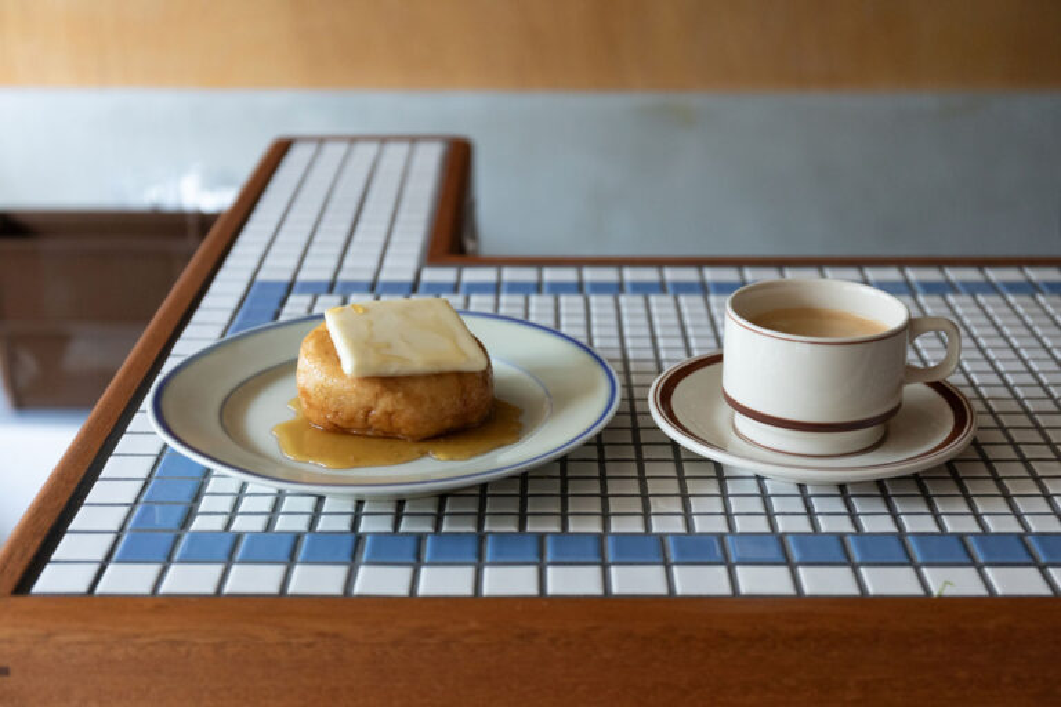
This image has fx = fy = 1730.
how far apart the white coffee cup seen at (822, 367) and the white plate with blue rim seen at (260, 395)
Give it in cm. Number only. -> 27.1
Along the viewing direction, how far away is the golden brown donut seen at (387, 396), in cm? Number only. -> 77.0
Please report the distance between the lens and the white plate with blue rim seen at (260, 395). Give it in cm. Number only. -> 83.3
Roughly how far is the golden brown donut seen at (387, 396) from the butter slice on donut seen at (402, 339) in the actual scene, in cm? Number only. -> 3.1
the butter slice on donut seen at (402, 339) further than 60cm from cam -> yes
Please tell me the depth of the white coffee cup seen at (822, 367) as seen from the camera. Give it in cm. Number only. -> 75.1
